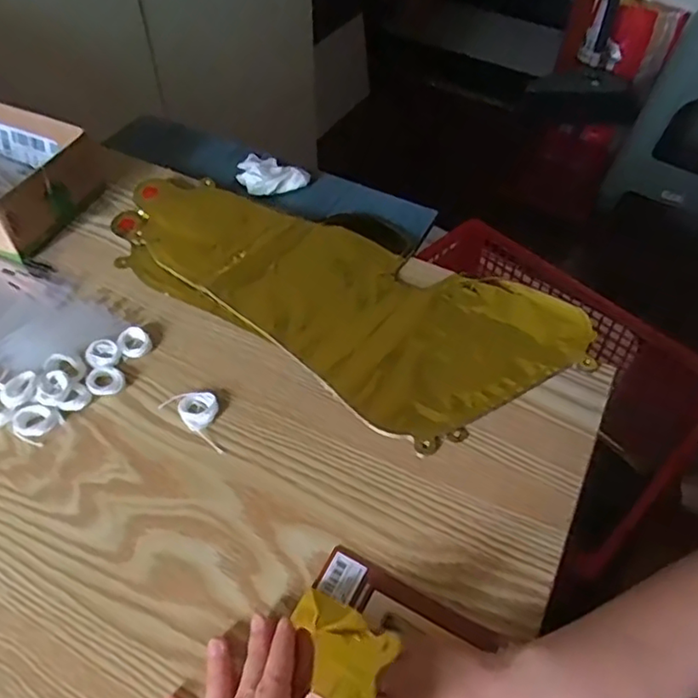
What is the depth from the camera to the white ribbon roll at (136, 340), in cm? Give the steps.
Edges: (119, 349), (149, 335)
Actual size parallel to the image plane ≈ 2.7 cm
Apparent size = √((149 - 119)² + (349 - 335)²) = 33 px
Focal length ≈ 620 px
Depth = focal length · actual size / apparent size = 620 · 2.7 / 33 = 50.7 cm
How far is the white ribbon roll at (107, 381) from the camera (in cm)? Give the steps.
Edges: (84, 381), (125, 381)
Actual size parallel to the image plane ≈ 3.2 cm
Apparent size = 125 - 84 = 41 px
Depth = focal length · actual size / apparent size = 620 · 3.2 / 41 = 48.4 cm
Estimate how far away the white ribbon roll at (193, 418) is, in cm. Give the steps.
Edges: (159, 405), (224, 453)
Actual size parallel to the image plane ≈ 6.1 cm
Apparent size = √((224 - 159)² + (453 - 405)²) = 81 px
Depth = focal length · actual size / apparent size = 620 · 6.1 / 81 = 46.7 cm
